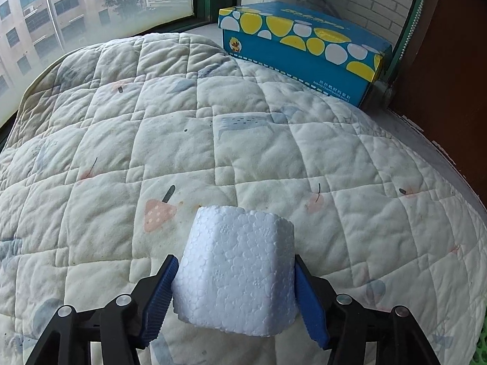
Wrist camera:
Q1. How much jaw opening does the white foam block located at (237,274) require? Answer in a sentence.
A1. That'd be about 0.061 metres.

